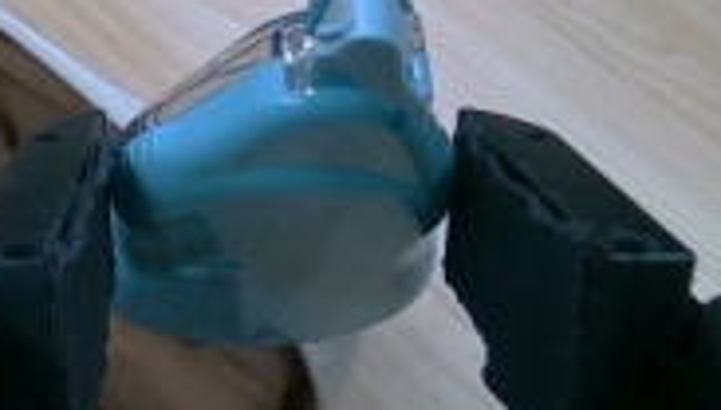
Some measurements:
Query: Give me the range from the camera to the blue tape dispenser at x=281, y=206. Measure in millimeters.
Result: 93
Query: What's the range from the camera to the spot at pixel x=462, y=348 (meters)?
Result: 0.266
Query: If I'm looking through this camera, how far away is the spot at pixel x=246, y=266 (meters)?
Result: 0.101
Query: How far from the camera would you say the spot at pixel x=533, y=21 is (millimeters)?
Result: 317
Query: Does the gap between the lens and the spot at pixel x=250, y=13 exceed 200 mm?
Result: yes
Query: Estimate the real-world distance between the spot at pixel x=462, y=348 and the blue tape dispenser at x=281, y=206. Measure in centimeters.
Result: 18.2
